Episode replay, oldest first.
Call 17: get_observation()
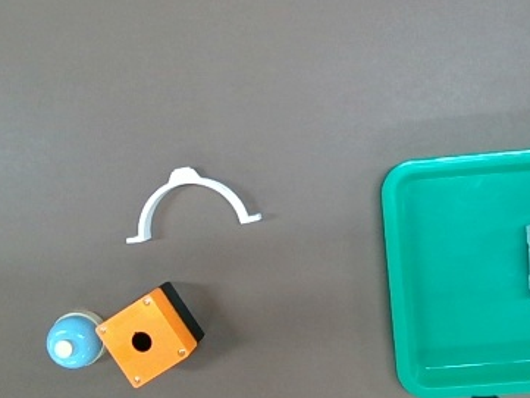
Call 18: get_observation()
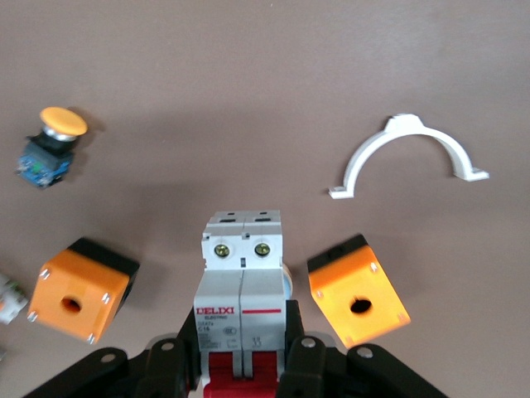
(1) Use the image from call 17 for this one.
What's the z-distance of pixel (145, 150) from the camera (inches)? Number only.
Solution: 26.0
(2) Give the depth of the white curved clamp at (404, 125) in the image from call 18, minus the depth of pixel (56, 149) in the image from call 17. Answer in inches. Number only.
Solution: -14.8
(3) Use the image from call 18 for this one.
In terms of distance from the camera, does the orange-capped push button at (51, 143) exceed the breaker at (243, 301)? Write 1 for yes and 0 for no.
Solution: 1
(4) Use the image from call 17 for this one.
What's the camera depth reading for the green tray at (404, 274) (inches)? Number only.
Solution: 23.6
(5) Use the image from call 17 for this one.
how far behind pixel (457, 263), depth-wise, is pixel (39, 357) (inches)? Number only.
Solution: 3.9
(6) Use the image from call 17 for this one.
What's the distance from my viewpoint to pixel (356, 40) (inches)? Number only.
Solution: 23.9
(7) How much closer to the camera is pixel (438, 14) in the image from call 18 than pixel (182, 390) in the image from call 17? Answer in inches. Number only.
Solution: 15.6
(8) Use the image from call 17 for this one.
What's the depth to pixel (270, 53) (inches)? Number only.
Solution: 24.6
